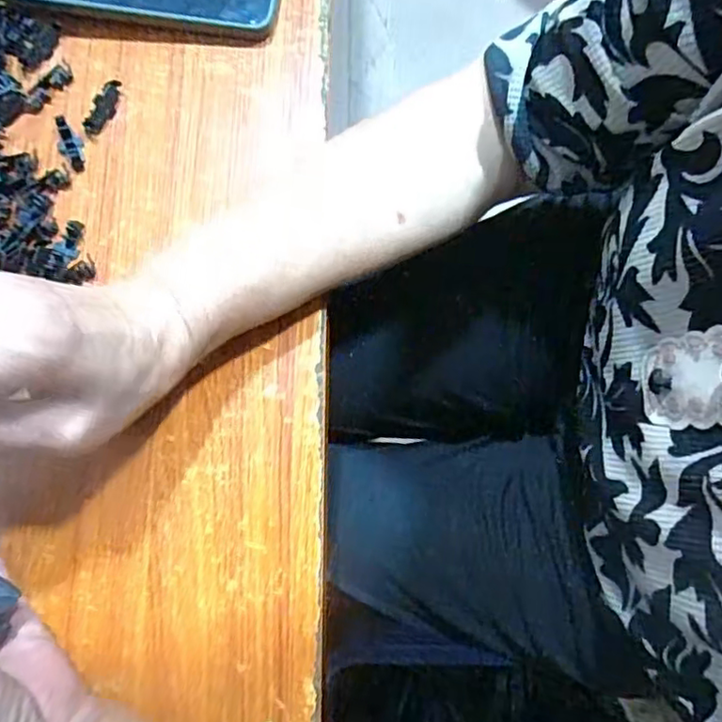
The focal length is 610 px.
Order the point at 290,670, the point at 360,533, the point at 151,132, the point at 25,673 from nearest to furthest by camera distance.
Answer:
1. the point at 25,673
2. the point at 290,670
3. the point at 151,132
4. the point at 360,533

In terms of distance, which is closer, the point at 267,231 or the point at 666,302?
the point at 666,302

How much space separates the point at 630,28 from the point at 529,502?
11.09 inches

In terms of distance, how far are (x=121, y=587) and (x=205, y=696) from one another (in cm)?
6.6

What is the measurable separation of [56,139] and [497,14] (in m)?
1.035

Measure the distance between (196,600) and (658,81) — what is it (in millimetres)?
311

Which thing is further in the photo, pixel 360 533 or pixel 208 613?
pixel 360 533

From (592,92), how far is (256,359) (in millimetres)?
205

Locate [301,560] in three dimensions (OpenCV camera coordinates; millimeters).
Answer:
(-30, 98, 303)

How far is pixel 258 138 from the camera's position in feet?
1.158

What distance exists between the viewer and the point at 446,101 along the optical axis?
12.63 inches

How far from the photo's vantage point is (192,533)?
307mm

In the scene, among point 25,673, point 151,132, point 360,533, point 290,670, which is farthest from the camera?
point 360,533

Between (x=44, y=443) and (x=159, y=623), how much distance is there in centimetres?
11.6

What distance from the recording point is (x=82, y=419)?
23.8 centimetres

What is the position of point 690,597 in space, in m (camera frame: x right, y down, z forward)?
(0.136, 0.097, 0.258)

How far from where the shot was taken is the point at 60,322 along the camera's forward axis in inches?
8.64

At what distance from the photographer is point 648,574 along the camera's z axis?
0.284m

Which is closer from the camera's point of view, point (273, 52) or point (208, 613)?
point (208, 613)

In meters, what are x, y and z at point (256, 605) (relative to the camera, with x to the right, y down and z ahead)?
(-0.051, 0.119, 0.299)

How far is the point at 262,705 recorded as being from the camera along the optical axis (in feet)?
0.952

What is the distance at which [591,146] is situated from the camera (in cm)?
28.9

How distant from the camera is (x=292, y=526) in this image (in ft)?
1.007
